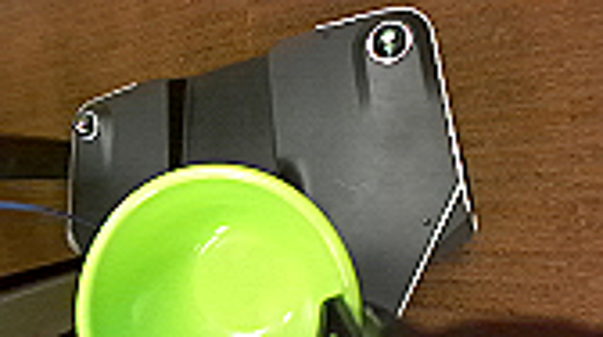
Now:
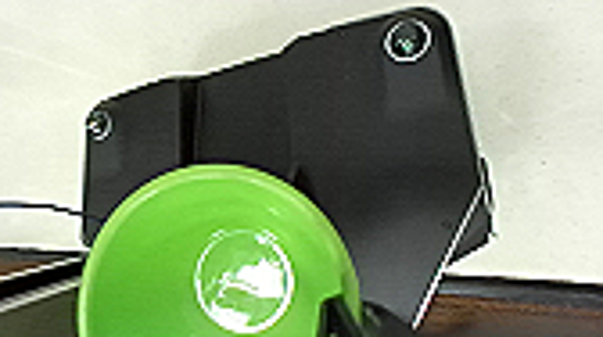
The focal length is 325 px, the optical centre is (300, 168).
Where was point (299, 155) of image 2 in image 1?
[285, 154]
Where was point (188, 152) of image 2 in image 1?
[176, 151]
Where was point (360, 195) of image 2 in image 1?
[344, 192]
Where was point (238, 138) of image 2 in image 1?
[226, 137]
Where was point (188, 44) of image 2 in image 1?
[177, 45]
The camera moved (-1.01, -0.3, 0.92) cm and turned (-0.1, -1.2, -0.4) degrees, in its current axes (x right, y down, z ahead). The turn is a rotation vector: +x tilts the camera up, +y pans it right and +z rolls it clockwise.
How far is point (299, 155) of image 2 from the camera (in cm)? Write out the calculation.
Match in image 1: (285, 154)
Lens distortion: small
With the camera's turn undone = (285, 154) rotated by (0.1, 1.2, 0.4) degrees = (292, 153)
Shift in x = 292 - 299 = -7 px, too small to triangulate
Estimated depth ~ 43.7 cm
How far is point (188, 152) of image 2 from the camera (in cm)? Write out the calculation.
Match in image 1: (176, 151)
Lens distortion: small
With the camera's turn undone = (176, 151) rotated by (0.1, 1.2, 0.4) degrees = (184, 150)
Shift in x = 184 - 188 = -4 px, too small to triangulate
Estimated depth ~ 54.0 cm
